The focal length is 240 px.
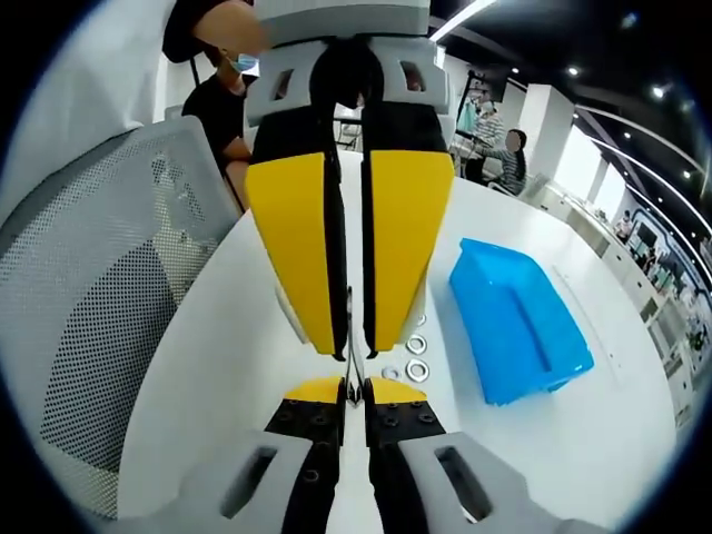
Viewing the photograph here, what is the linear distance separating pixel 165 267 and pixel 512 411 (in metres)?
0.366

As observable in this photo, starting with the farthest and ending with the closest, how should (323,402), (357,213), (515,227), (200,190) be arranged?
(515,227)
(357,213)
(200,190)
(323,402)

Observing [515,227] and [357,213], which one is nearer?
[357,213]

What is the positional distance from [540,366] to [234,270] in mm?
327

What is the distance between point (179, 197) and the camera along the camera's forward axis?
20.6 centimetres

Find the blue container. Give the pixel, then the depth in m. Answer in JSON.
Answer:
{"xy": [517, 323], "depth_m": 0.218}

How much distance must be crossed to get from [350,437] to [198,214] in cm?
28.2

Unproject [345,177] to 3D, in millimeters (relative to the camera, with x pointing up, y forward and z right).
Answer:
(195, 458, -25)

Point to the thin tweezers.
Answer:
[349, 329]

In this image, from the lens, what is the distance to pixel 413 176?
0.049m

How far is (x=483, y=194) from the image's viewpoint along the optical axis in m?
0.611

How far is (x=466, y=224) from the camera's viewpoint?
0.395 m

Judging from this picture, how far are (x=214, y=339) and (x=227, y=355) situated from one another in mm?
18

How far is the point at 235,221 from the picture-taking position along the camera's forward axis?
279 mm

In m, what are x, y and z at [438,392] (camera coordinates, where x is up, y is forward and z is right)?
(-0.090, 0.152, 0.061)

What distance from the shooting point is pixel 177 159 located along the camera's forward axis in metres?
0.185

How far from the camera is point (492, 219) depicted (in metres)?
0.455

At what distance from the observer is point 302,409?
73 mm

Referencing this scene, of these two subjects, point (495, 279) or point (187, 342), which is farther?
point (495, 279)
